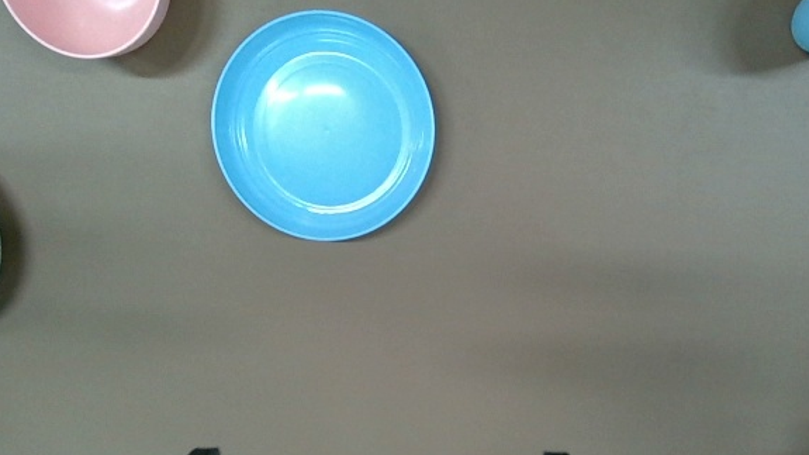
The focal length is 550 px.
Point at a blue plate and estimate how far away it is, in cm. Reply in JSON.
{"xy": [324, 117], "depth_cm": 49.5}
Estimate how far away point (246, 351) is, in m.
0.553
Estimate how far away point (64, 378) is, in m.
0.565
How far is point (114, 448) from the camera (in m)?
0.582
